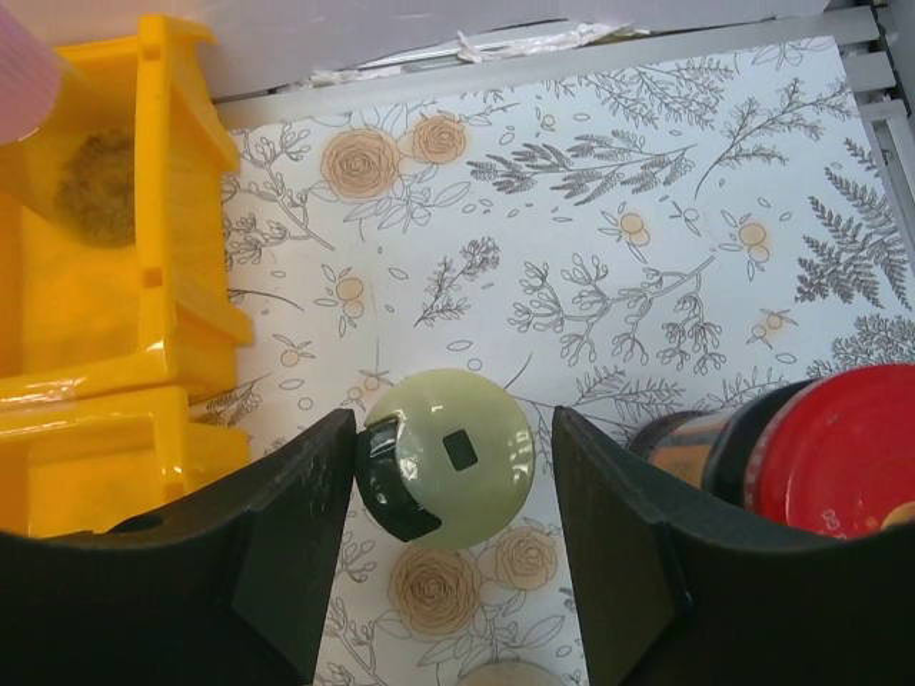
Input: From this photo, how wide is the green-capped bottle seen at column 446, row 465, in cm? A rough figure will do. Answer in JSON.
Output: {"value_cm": 5}
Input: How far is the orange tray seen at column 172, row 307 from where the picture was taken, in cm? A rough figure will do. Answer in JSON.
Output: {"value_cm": 19}
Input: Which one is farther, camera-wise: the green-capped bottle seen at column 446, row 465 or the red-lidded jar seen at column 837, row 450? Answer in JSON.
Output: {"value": "green-capped bottle"}
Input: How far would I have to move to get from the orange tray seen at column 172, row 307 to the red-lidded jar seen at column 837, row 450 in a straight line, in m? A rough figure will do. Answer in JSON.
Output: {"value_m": 0.19}
